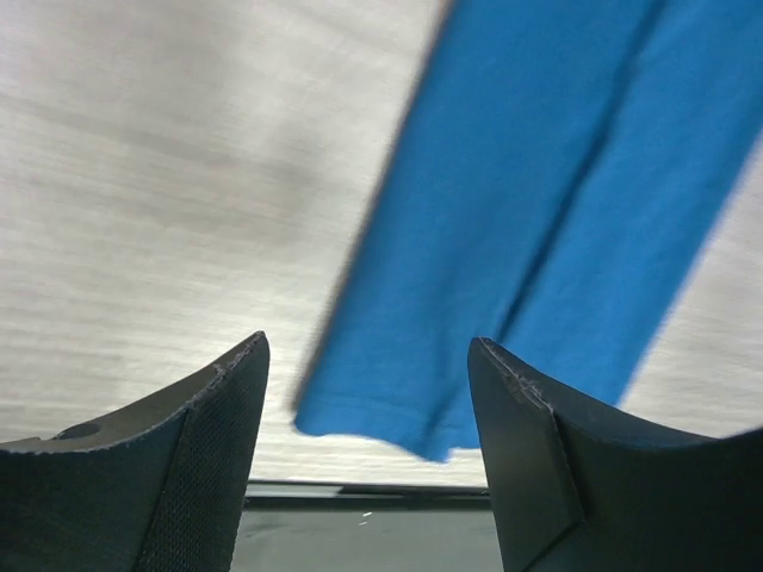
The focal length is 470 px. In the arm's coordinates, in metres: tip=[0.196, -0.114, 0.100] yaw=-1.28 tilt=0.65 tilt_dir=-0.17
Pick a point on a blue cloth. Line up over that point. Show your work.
Blue cloth: at (576, 140)
Spot straight below the gripper: (315, 275)
Offset right in the image: about 0.143 m
Offset up in the image: about 0.065 m
Image right, in the arm's axes = (cos(yaw), sin(yaw)) = (cos(-1.28), sin(-1.28)) = (0.287, -0.958)
Image up, in the arm's axes = (-sin(yaw), cos(yaw)) = (0.958, 0.287)
Move = offset right * image right + offset up * image up = 0.143 * (0.287, -0.958) + 0.065 * (0.958, 0.287) = (0.103, -0.118) m
Target = tip + move = (0.196, -0.114) + (0.103, -0.118) = (0.299, -0.232) m
Length of the move = sqrt(0.103^2 + (-0.118)^2) = 0.157 m
Lined up to begin with (within 0.02 m)? 0.157 >= 0.02, so no
